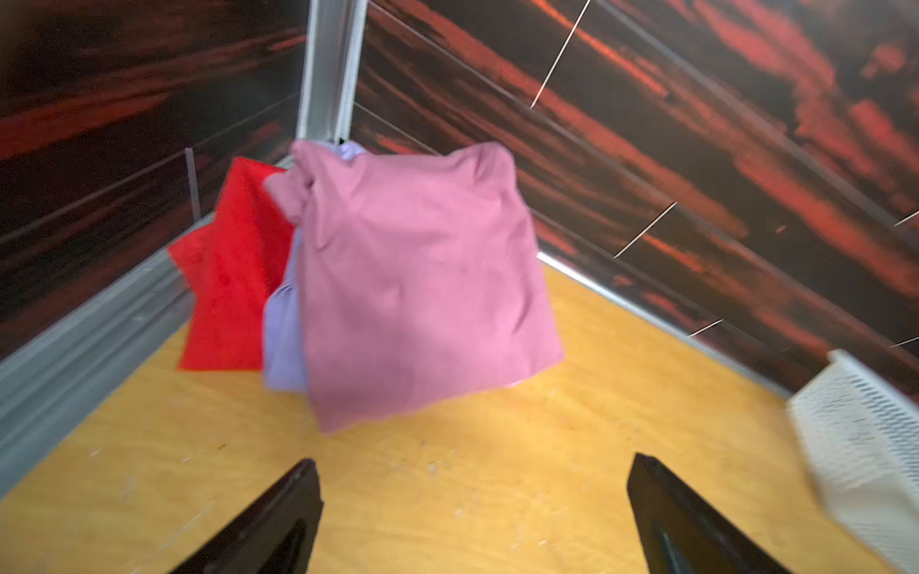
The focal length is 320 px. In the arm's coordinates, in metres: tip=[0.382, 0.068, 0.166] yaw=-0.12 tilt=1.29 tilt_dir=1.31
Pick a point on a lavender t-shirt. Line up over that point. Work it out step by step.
Lavender t-shirt: pixel (281, 338)
Spot straight below the gripper: (353, 552)
Error right in the image ≈ -0.080 m
Error up in the image ≈ 0.092 m
Image right, in the arm's axes = (cos(yaw), sin(yaw)) = (cos(-0.12), sin(-0.12)) = (0.993, -0.120)
Image up, in the arm's axes = (-sin(yaw), cos(yaw)) = (0.120, 0.993)
Move = error right * image right + error up * image up = -0.080 * (0.993, -0.120) + 0.092 * (0.120, 0.993) = (-0.068, 0.101) m
New position = tip + move = (0.382, 0.068) + (-0.068, 0.101) = (0.314, 0.169) m
Distance to move = sqrt((-0.068)^2 + 0.101^2) = 0.122 m
Lined up already (within 0.02 m)? 0.122 >= 0.02, so no
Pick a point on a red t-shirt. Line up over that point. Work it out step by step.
Red t-shirt: pixel (228, 269)
Spot straight below the gripper: (353, 552)
Error right in the image ≈ -0.129 m
Error up in the image ≈ 0.133 m
Image right, in the arm's axes = (cos(yaw), sin(yaw)) = (cos(-0.12), sin(-0.12)) = (0.993, -0.120)
Image up, in the arm's axes = (-sin(yaw), cos(yaw)) = (0.120, 0.993)
Move = error right * image right + error up * image up = -0.129 * (0.993, -0.120) + 0.133 * (0.120, 0.993) = (-0.112, 0.148) m
New position = tip + move = (0.382, 0.068) + (-0.112, 0.148) = (0.270, 0.216) m
Distance to move = sqrt((-0.112)^2 + 0.148^2) = 0.186 m
Lined up already (within 0.02 m)? 0.186 >= 0.02, so no
